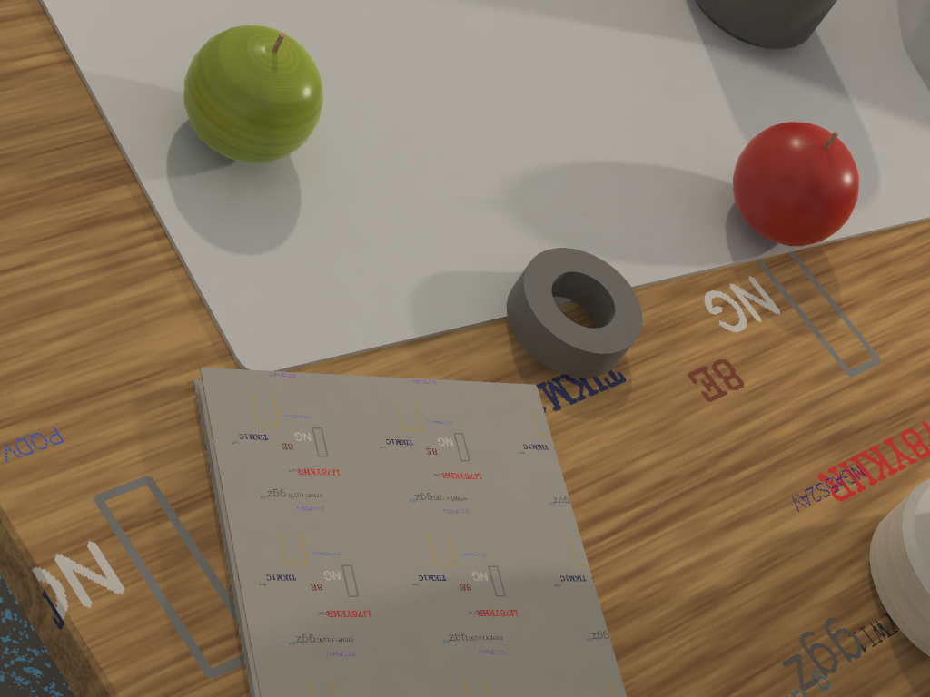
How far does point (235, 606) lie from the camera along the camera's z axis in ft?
2.59

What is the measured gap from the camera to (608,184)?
1019mm

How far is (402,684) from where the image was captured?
78.7cm

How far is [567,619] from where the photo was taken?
83.8cm

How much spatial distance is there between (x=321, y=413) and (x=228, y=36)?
0.17m

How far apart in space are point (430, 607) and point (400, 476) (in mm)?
61

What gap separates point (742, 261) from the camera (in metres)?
1.03

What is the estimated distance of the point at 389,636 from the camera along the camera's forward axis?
798mm

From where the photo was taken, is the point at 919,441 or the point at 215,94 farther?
the point at 919,441

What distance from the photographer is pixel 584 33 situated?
42.62 inches

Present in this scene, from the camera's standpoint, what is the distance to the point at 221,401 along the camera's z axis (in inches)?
32.78

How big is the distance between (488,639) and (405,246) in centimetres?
20.5

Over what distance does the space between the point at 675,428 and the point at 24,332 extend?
11.78 inches

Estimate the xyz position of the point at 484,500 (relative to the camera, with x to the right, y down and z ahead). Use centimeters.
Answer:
(0.8, 6.3, 85.7)

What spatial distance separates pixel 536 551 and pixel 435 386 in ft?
0.28

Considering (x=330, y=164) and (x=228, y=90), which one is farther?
(x=330, y=164)

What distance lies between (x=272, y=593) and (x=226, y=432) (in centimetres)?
7.4

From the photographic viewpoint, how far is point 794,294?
1.03 meters

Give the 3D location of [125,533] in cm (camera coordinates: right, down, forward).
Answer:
(-13.0, 7.1, 78.9)

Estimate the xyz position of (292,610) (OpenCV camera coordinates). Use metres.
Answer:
(-0.066, 0.100, 0.787)
